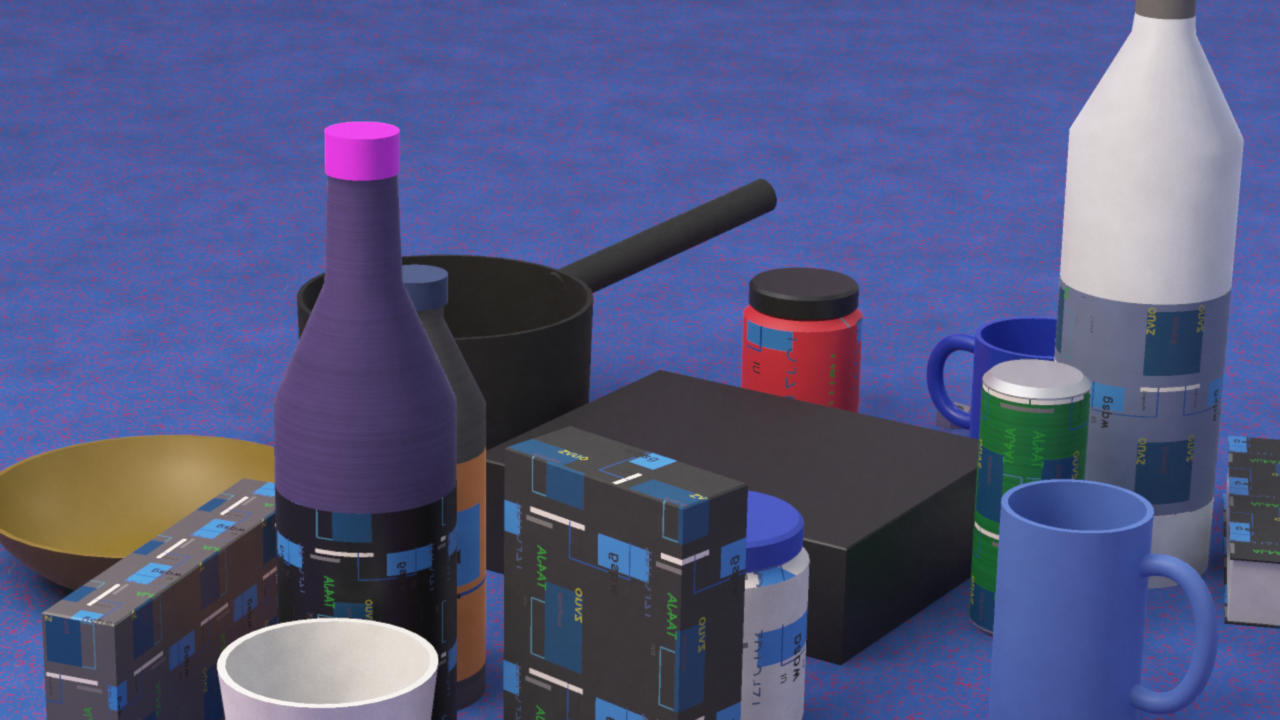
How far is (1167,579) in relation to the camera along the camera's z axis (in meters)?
1.524

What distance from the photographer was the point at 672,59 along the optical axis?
2753mm

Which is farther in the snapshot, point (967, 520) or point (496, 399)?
point (496, 399)

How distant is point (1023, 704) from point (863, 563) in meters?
0.131

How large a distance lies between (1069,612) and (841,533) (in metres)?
0.156

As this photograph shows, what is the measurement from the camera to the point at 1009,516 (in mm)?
1308

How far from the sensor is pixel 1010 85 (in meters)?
2.672

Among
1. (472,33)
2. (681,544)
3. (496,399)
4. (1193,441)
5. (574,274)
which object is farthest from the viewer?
(472,33)

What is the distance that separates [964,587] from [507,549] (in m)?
0.392

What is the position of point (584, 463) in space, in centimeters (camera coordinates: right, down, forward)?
(-2.2, 4.2, 117.0)

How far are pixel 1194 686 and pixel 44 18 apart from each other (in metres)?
1.849

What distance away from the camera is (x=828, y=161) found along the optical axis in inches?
93.93

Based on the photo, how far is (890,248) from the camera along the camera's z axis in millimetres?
2139

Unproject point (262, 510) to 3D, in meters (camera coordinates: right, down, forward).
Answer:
(-0.175, 0.070, 1.355)

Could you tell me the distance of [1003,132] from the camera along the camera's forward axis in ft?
8.185

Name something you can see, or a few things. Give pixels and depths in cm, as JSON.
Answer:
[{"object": "jar", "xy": [803, 337], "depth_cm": 168.5}]

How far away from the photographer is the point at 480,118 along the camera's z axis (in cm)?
250.8
